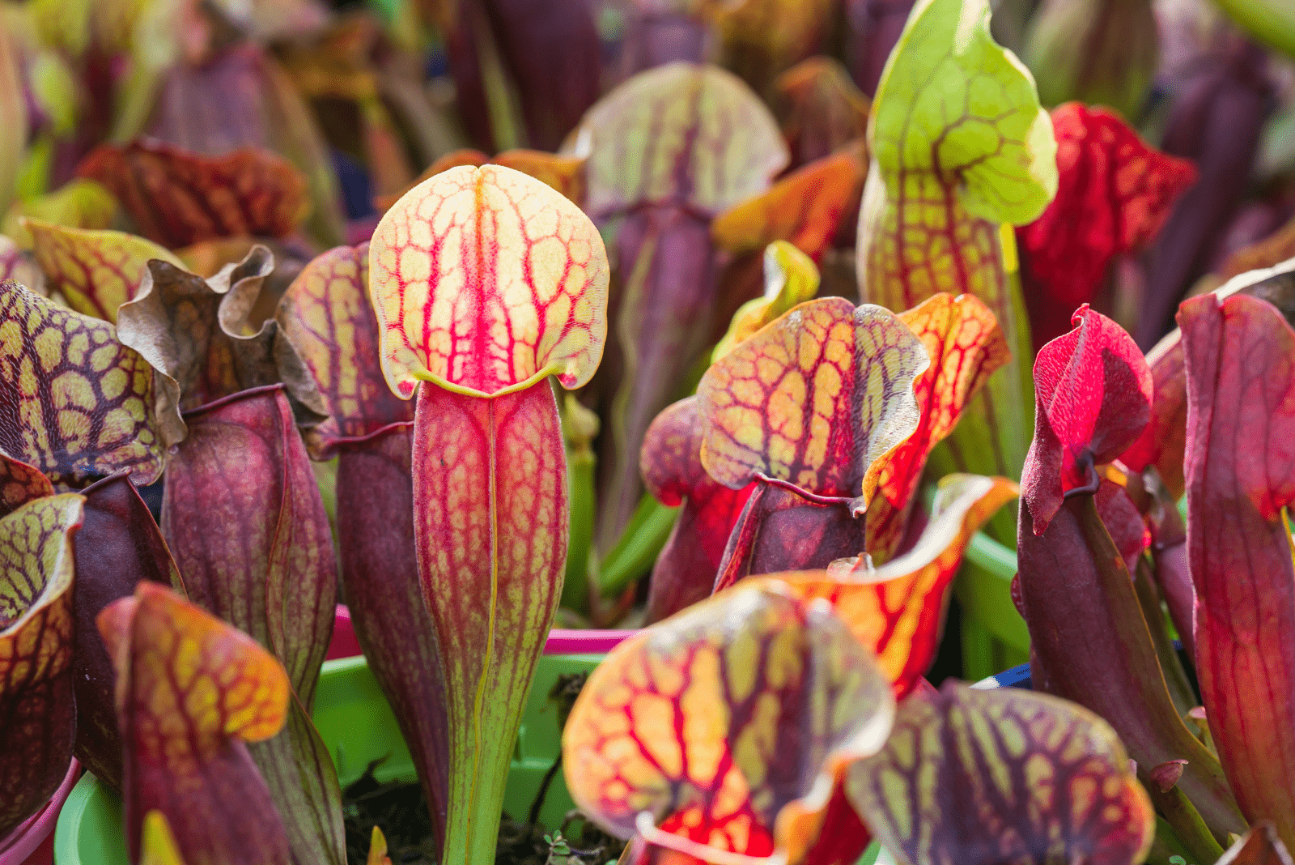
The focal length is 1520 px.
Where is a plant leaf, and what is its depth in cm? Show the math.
Position in the image: (392, 600)
Opposite edges: (380, 382), (438, 849)
Apparent size = √((438 - 380)² + (849 - 382)²) = 471 px
Real size ≈ 9.5 cm
Distance from the camera = focal length · real size / apparent size = 1520 · 9.5 / 471 = 30.7 cm
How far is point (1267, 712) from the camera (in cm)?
27.3
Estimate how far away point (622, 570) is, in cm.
41.3
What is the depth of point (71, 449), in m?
0.287
